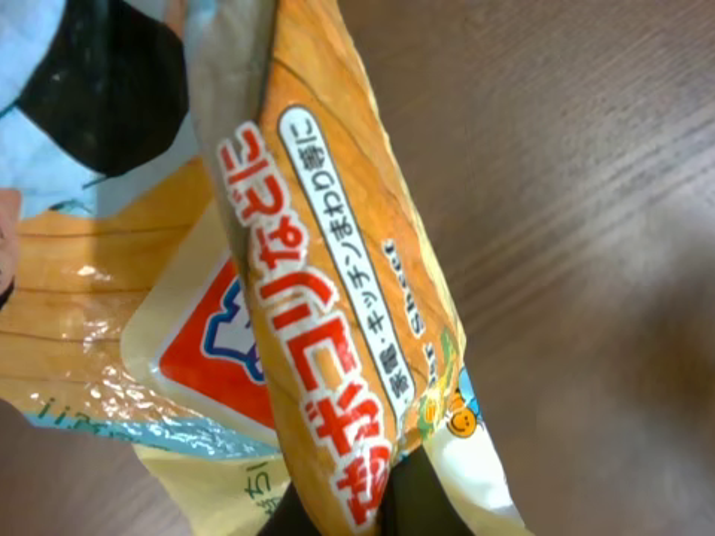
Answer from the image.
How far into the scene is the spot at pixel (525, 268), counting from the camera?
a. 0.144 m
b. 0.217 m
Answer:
b
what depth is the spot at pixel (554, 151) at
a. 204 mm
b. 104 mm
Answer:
a
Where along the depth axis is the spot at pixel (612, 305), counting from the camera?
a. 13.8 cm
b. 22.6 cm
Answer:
b
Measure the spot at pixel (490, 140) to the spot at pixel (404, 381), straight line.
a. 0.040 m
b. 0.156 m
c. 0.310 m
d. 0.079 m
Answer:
b
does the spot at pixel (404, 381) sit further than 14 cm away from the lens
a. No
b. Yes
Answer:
a
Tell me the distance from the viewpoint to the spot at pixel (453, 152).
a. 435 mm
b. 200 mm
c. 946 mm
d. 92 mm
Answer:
b
